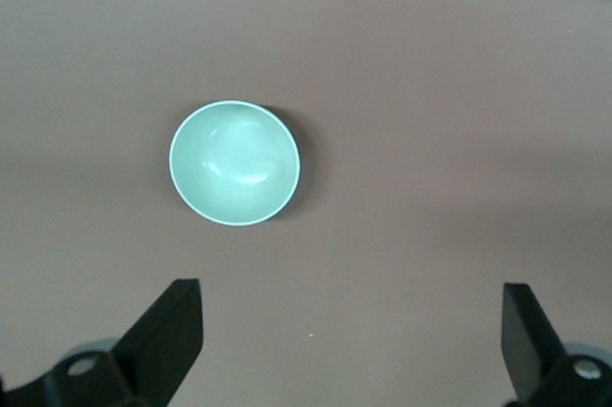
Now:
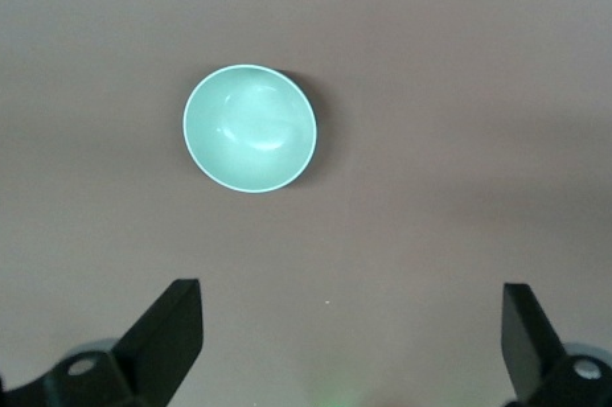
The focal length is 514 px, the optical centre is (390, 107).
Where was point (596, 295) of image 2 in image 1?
[576, 323]
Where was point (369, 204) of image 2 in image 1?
[352, 235]
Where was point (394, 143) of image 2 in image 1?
[376, 175]
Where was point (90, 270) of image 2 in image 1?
[73, 306]
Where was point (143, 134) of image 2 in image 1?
[129, 169]
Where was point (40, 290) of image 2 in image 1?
[20, 328]
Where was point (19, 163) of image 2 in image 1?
[4, 199]
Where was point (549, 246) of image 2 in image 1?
[528, 275]
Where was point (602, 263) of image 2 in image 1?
[580, 291]
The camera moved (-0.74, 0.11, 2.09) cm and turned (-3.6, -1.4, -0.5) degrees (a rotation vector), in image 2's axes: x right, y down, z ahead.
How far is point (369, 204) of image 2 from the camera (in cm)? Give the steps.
Same point in image 1: (352, 235)
Lens distortion: small
Corrected for the turn = (352, 235) rotated by (3.6, 1.4, 0.5) degrees = (364, 201)
Disparity in x = 364 − 369 = -5 px, too small to triangulate
Estimated depth ≈ 59.1 cm
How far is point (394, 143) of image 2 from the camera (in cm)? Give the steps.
Same point in image 1: (376, 175)
Lens distortion: small
Corrected for the turn = (376, 175) rotated by (3.6, 1.4, 0.5) degrees = (388, 142)
Disparity in x = 388 − 394 = -6 px, too small to triangulate
Estimated depth ≈ 57.3 cm
